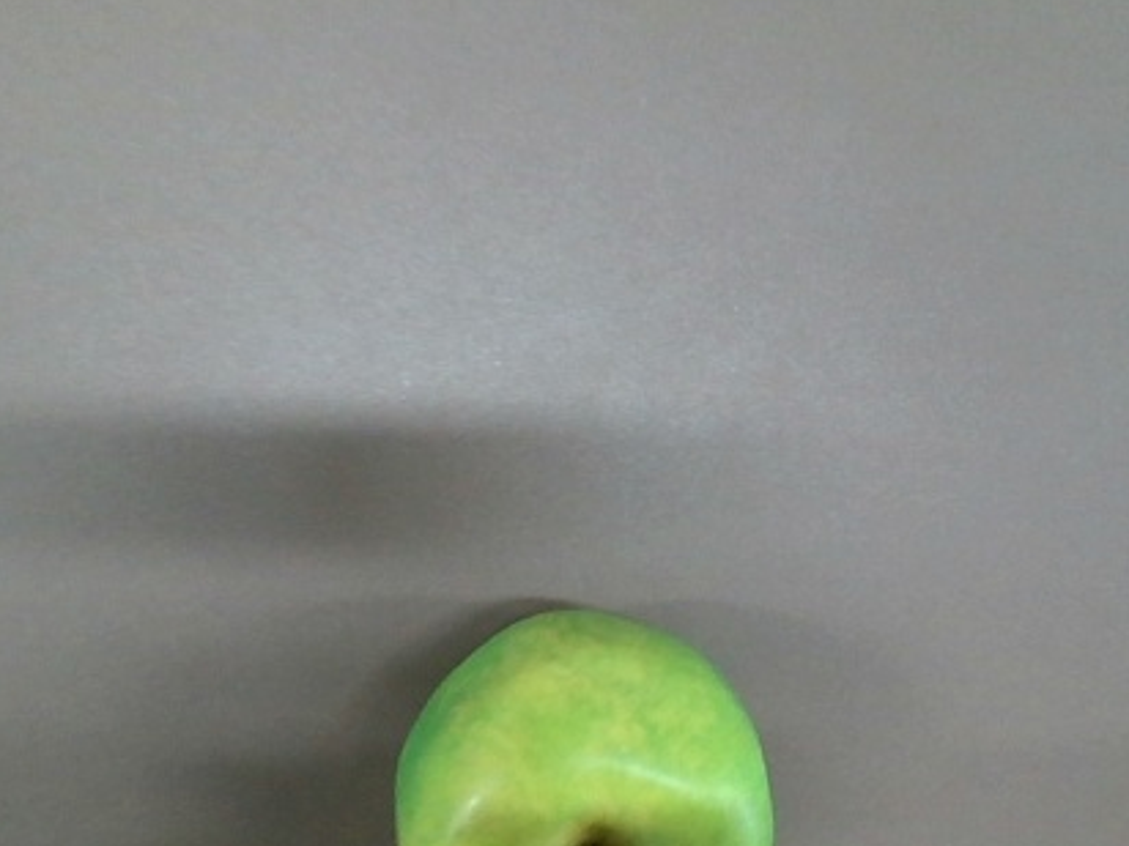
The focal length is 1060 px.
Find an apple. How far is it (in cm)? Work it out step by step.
Location: (582, 776)
Endpoints: (398, 807), (771, 807)
Size in pixels = 771 - 398 = 373 px
True size ≈ 7.6 cm
Distance = focal length × true size / size in pixels = 1060 × 7.6 / 373 = 21.6 cm
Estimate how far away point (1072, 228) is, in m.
0.267
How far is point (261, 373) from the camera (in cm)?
24.5
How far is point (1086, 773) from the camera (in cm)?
28.9
